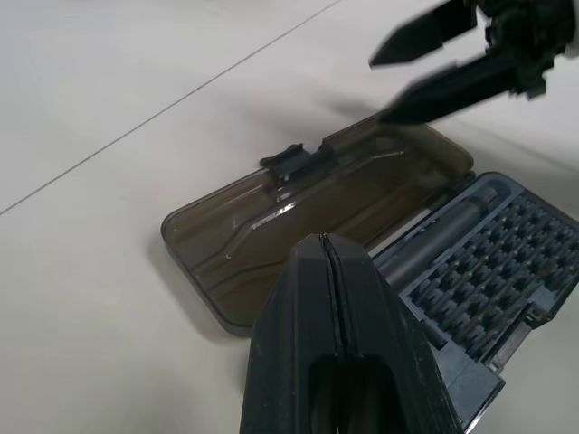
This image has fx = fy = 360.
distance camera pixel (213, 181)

23.3 centimeters

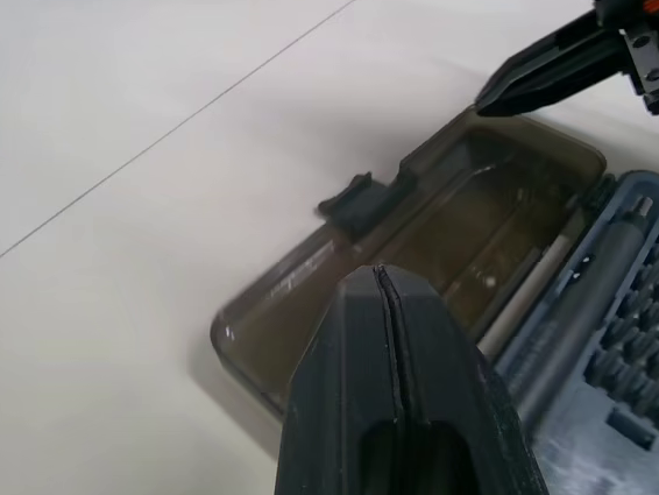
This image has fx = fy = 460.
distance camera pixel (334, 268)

19.7 centimeters

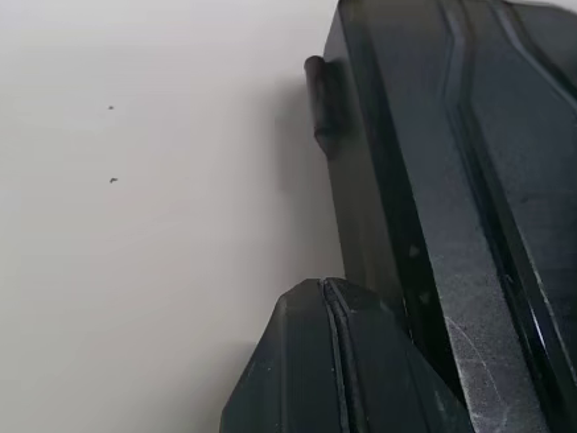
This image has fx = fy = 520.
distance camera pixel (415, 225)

9.6 centimeters

